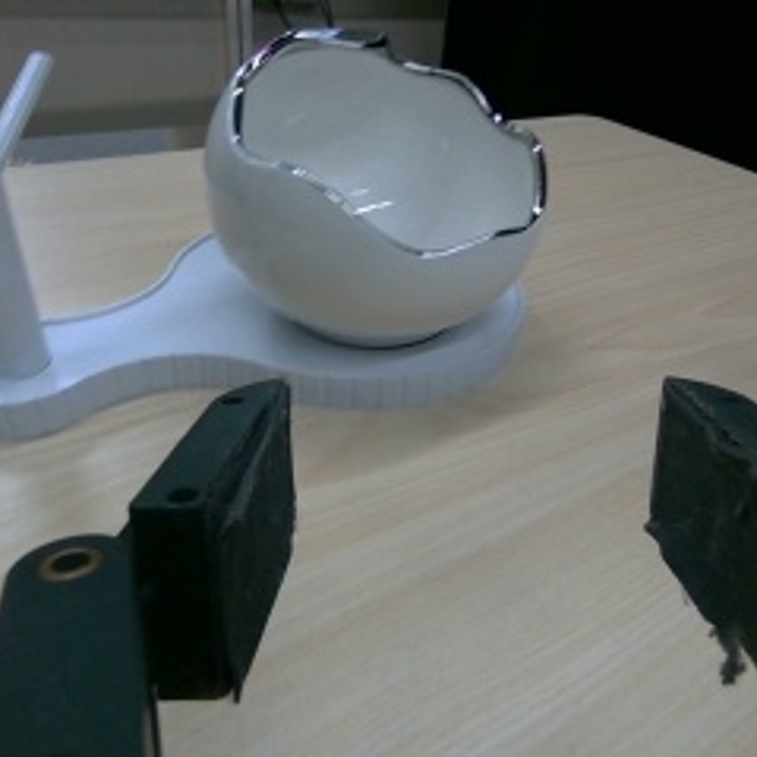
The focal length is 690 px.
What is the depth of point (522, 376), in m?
0.300
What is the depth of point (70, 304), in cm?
31.3
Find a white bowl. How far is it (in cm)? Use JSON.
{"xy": [380, 184], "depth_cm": 32.4}
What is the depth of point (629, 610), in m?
0.203
